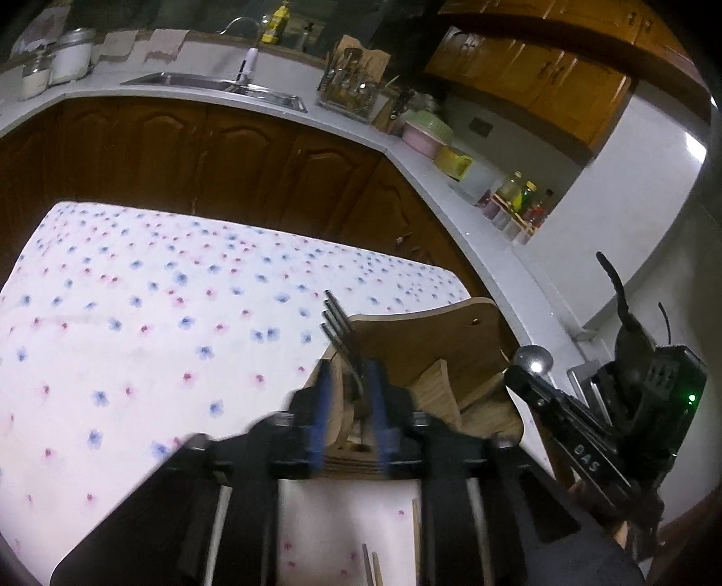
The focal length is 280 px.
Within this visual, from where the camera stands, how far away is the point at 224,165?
3.032ft

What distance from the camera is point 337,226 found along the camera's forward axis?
4.251ft

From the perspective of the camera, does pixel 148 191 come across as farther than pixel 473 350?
Yes

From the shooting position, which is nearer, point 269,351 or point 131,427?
point 131,427

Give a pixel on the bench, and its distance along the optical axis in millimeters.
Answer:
(136,316), 222 millimeters

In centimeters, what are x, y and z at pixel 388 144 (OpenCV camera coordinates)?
(17.9, -67.0, 109.1)

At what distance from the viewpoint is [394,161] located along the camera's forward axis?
0.95 m

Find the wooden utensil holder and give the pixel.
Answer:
(451, 361)

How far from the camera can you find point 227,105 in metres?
0.75

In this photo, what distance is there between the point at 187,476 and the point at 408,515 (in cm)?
24.9

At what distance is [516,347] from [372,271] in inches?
12.95

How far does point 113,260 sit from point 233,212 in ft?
3.06

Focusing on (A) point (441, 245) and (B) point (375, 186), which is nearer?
(A) point (441, 245)

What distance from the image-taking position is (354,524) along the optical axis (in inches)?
7.31

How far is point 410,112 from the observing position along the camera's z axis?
129.7 centimetres

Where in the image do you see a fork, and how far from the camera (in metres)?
(345, 347), 0.133 metres

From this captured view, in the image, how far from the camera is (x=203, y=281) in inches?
11.46

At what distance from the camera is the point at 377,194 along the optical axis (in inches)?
41.46

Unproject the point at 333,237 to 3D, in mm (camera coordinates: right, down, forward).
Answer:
(-68, -287, 1338)

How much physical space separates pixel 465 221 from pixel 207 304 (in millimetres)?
722
